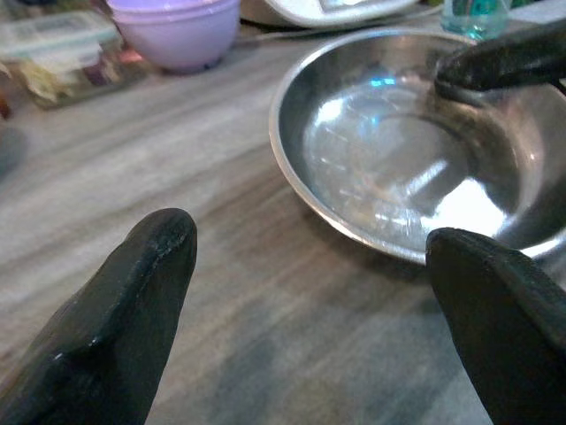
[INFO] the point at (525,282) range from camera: 2.6 inches
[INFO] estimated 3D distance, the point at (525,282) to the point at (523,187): 5.3 inches
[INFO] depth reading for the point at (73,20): 13.9 inches
